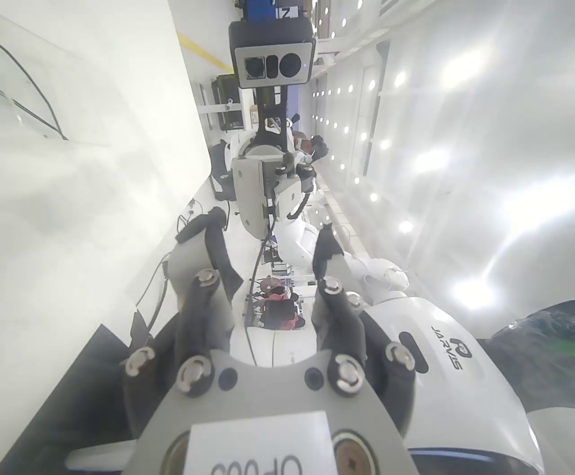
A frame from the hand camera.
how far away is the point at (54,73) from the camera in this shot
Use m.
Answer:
Roughly 0.237 m
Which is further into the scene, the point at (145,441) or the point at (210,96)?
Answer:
The point at (210,96)
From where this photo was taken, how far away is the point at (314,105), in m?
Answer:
Roughly 6.376 m
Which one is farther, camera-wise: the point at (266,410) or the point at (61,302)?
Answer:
The point at (61,302)
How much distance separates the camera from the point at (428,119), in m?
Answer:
Roughly 3.857 m
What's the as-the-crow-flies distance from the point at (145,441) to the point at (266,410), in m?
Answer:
Roughly 0.029 m
